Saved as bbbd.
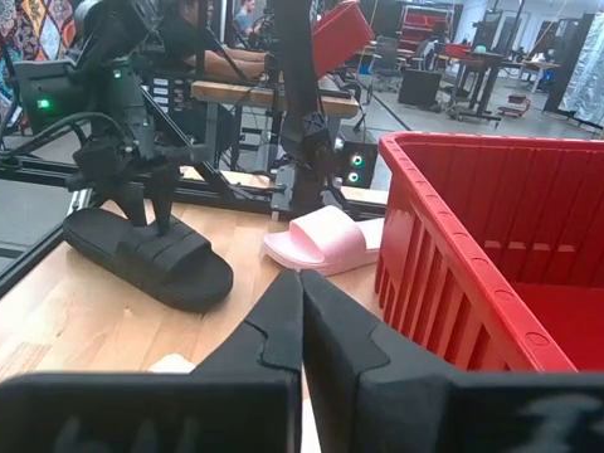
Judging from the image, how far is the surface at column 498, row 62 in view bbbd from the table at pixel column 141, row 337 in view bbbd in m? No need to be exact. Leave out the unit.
6.0

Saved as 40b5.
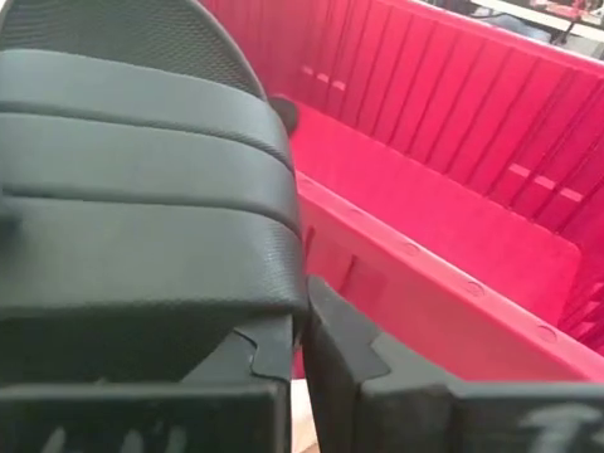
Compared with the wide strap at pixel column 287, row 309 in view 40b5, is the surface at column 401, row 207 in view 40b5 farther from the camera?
yes

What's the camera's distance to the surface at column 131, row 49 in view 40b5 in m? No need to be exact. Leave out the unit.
0.1

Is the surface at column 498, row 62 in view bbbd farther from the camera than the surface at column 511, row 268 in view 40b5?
yes

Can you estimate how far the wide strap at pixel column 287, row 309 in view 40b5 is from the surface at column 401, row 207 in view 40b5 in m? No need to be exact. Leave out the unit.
0.5

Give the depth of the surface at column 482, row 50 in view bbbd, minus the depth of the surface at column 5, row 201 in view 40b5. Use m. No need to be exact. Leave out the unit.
5.2

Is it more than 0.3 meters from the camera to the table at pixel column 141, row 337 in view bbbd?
yes

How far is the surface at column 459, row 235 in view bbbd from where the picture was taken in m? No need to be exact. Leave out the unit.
0.3

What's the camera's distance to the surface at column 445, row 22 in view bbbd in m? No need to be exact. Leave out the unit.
5.4

